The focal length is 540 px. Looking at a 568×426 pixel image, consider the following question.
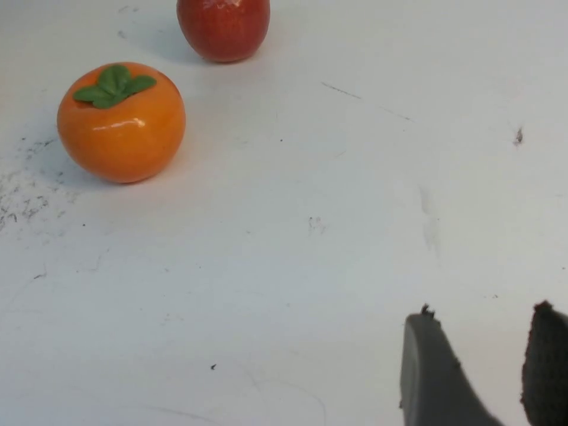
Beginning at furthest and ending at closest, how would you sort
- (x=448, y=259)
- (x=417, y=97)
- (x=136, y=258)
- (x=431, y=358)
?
(x=417, y=97) > (x=136, y=258) > (x=448, y=259) > (x=431, y=358)

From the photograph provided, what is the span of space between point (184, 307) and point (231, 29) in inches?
10.08

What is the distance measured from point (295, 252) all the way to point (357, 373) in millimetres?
82

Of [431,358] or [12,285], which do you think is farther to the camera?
[12,285]

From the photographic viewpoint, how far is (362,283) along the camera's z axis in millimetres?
282

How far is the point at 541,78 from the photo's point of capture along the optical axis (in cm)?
40.9

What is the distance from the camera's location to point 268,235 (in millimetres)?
316

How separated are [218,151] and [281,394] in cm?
19.6

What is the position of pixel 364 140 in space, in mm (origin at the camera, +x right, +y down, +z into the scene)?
(56, -50, 375)

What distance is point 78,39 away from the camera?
0.547 m

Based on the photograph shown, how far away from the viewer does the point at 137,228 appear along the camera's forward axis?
1.085 feet

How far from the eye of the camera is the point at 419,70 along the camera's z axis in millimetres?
436

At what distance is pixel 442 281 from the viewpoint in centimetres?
27.8

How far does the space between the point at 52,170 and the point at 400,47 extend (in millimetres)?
300

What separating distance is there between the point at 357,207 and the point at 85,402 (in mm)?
182

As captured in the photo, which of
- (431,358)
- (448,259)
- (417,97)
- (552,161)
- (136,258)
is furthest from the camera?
(417,97)

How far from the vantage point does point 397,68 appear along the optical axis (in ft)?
1.449

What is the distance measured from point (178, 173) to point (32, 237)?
0.101m

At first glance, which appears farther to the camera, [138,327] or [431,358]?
[138,327]

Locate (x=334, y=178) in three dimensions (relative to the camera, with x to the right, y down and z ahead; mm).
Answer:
(33, -22, 347)

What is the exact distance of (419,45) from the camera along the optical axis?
0.467 metres

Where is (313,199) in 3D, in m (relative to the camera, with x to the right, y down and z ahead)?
(0.019, -0.009, 0.336)

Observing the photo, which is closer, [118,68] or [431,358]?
[431,358]
